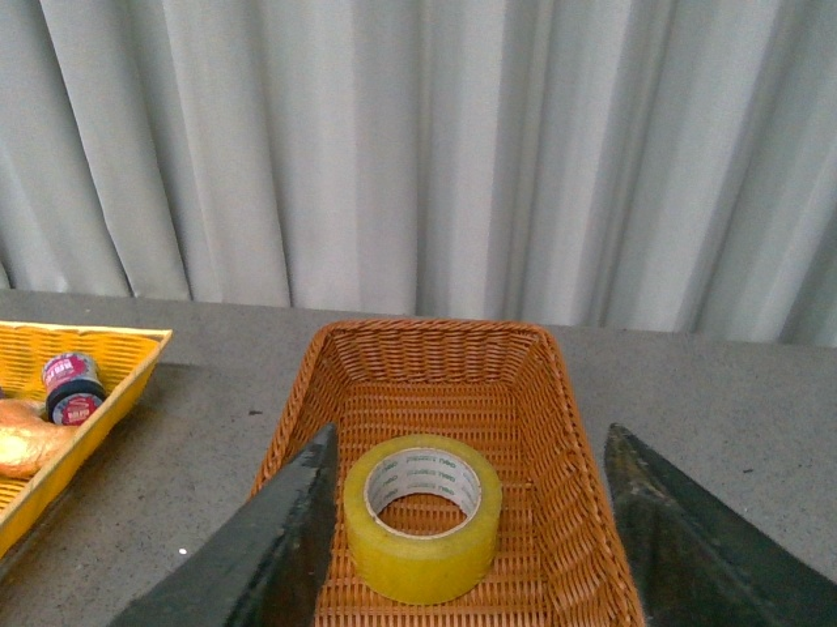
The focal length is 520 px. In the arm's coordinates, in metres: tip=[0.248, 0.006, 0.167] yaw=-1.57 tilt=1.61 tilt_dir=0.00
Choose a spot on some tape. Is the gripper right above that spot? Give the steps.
Tape: at (419, 558)
Where the gripper would land: below the picture
Offset right in the picture ≈ -0.012 m
Offset up in the picture ≈ 0.141 m
Picture right, in the arm's axes = (cos(yaw), sin(yaw)) = (cos(-1.57), sin(-1.57)) = (0.001, -1.000)
Picture up, in the arm's axes = (-sin(yaw), cos(yaw)) = (1.000, 0.001)
Move = offset right × picture right + offset up × picture up = -0.012 × (0.001, -1.000) + 0.141 × (1.000, 0.001) = (0.141, 0.012) m
Target = tip + move = (0.248, 0.006) + (0.141, 0.012) = (0.389, 0.018) m
Length of the move = √(0.141² + 0.012²) = 0.142 m
Lined up (within 0.02 m)? 0.142 ≥ 0.02, so no
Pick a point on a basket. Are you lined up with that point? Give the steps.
Basket: at (529, 418)
Where the gripper would land: below the picture
Offset right in the picture ≈ 0.091 m
Offset up in the picture ≈ 0.314 m
Picture right, in the arm's axes = (cos(yaw), sin(yaw)) = (cos(-1.57), sin(-1.57)) = (0.001, -1.000)
Picture up, in the arm's axes = (-sin(yaw), cos(yaw)) = (1.000, 0.001)
Move = offset right × picture right + offset up × picture up = 0.091 × (0.001, -1.000) + 0.314 × (1.000, 0.001) = (0.314, -0.091) m
Target = tip + move = (0.248, 0.006) + (0.314, -0.091) = (0.562, -0.085) m
Length of the move = √(0.314² + (-0.091)²) = 0.327 m
Lined up (within 0.02 m)? 0.327 ≥ 0.02, so no
